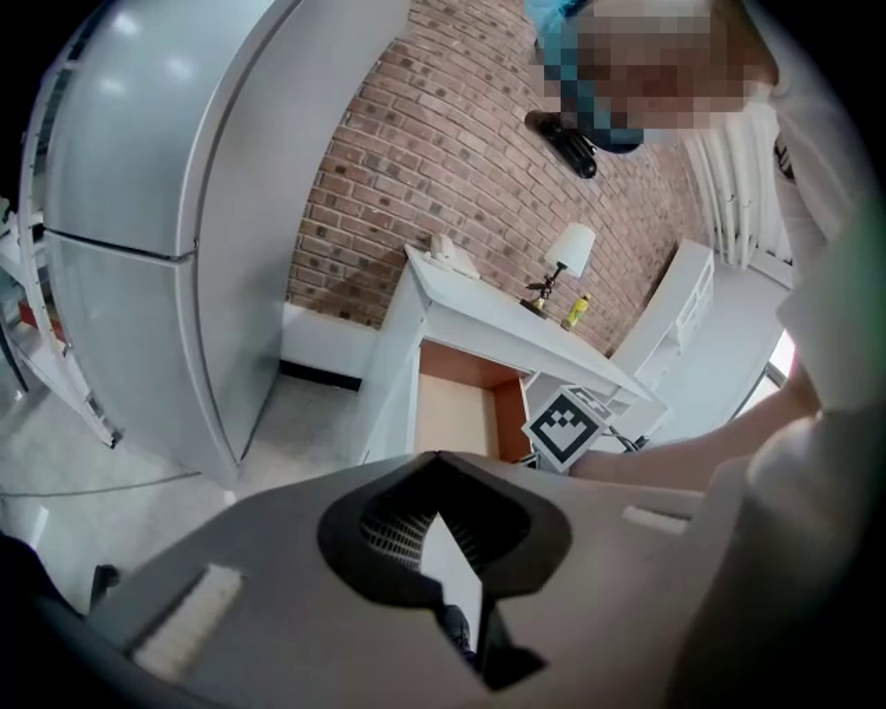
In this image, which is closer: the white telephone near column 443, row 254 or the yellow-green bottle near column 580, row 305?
The white telephone.
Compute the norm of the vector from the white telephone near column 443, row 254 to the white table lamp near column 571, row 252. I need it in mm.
Approximately 469mm.
